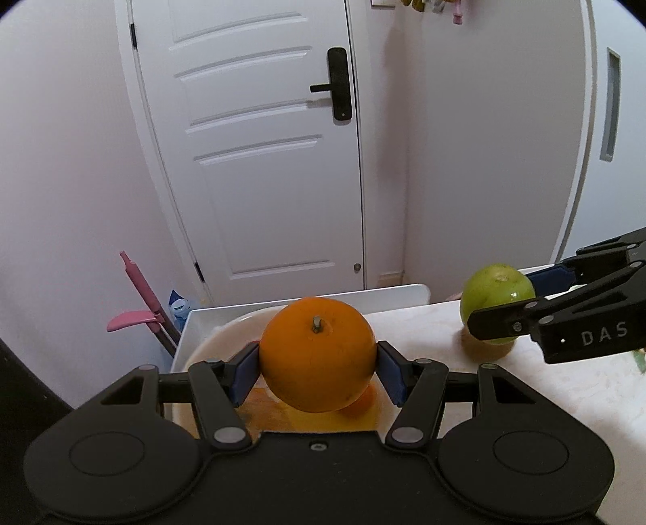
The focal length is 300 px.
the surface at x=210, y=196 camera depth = 112.2 cm
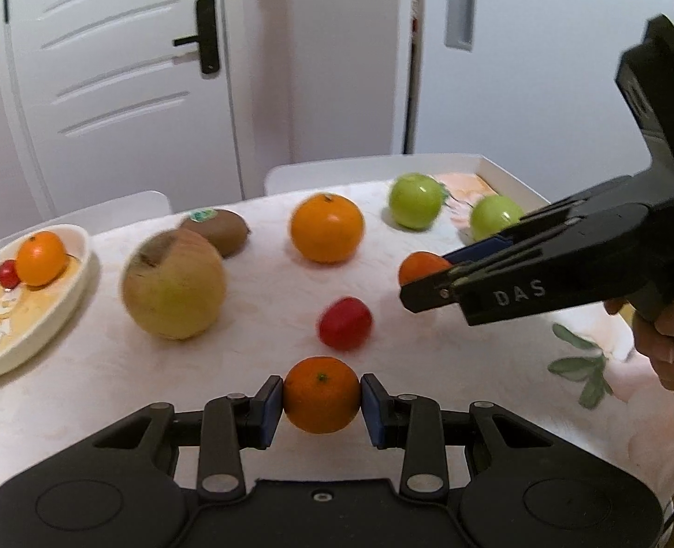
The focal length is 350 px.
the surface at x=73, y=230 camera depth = 27.5 cm
